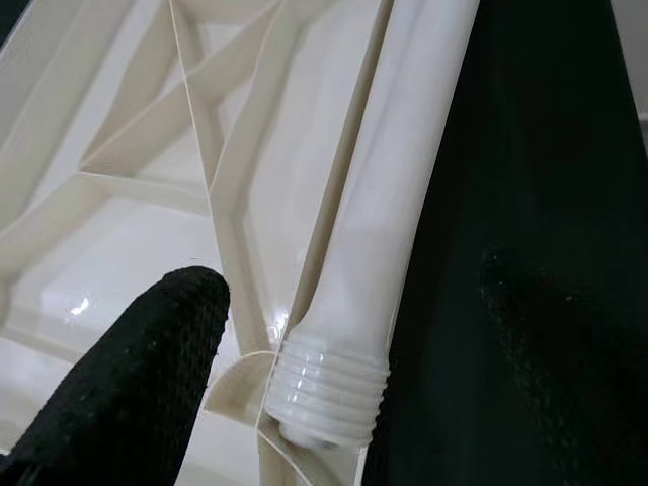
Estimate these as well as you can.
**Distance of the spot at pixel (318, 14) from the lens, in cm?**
25.4 cm

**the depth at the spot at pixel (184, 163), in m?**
0.244 m

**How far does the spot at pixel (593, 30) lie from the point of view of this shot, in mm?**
243 mm

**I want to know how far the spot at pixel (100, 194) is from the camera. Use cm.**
25.2 cm

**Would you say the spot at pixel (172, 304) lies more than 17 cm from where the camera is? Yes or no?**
No

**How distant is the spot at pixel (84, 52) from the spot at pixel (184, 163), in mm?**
131 mm

